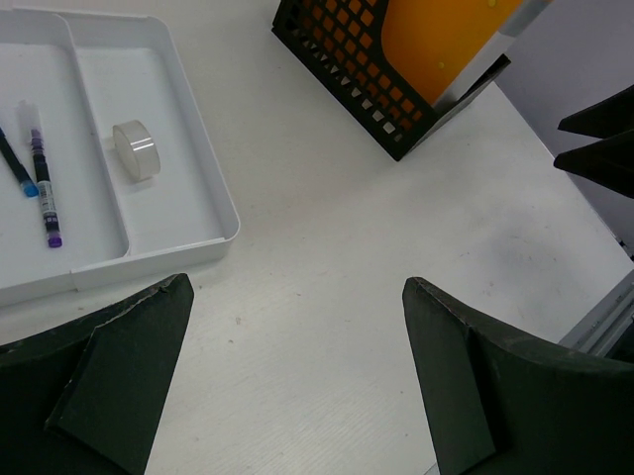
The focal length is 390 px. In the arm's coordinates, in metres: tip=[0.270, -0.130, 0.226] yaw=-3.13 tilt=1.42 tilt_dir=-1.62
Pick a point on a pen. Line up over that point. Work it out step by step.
Pen: at (27, 111)
Where the gripper would land: (205, 380)
Gap right in the picture ≈ -0.193 m
Gap up in the picture ≈ 0.215 m
Picture right, in the arm's axes = (cos(yaw), sin(yaw)) = (cos(-3.13), sin(-3.13)) = (-1.000, -0.012)
Picture up, in the arm's axes = (-sin(yaw), cos(yaw)) = (0.012, -1.000)
Move = gap right × picture right + gap up × picture up = -0.193 × (-1.000, -0.012) + 0.215 × (0.012, -1.000) = (0.196, -0.213) m
New position = tip + move = (0.270, -0.130) + (0.196, -0.213) = (0.466, -0.343) m
Length of the move = √(0.196² + (-0.213)²) = 0.289 m
Lined up already (within 0.02 m)? 0.289 ≥ 0.02, so no
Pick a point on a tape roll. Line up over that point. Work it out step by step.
Tape roll: at (135, 143)
Where the gripper would land: (205, 380)
Gap right in the picture ≈ -0.094 m
Gap up in the picture ≈ 0.178 m
Picture right, in the arm's axes = (cos(yaw), sin(yaw)) = (cos(-3.13), sin(-3.13)) = (-1.000, -0.012)
Picture up, in the arm's axes = (-sin(yaw), cos(yaw)) = (0.012, -1.000)
Move = gap right × picture right + gap up × picture up = -0.094 × (-1.000, -0.012) + 0.178 × (0.012, -1.000) = (0.096, -0.177) m
New position = tip + move = (0.270, -0.130) + (0.096, -0.177) = (0.366, -0.307) m
Length of the move = √(0.096² + (-0.177)²) = 0.201 m
Lined up already (within 0.02 m)? 0.201 ≥ 0.02, so no
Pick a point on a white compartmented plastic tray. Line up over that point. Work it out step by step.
White compartmented plastic tray: at (95, 73)
Where the gripper would land: (205, 380)
Gap right in the picture ≈ -0.155 m
Gap up in the picture ≈ 0.288 m
Picture right, in the arm's axes = (cos(yaw), sin(yaw)) = (cos(-3.13), sin(-3.13)) = (-1.000, -0.012)
Picture up, in the arm's axes = (-sin(yaw), cos(yaw)) = (0.012, -1.000)
Move = gap right × picture right + gap up × picture up = -0.155 × (-1.000, -0.012) + 0.288 × (0.012, -1.000) = (0.158, -0.286) m
New position = tip + move = (0.270, -0.130) + (0.158, -0.286) = (0.428, -0.416) m
Length of the move = √(0.158² + (-0.286)²) = 0.327 m
Lined up already (within 0.02 m)? 0.327 ≥ 0.02, so no
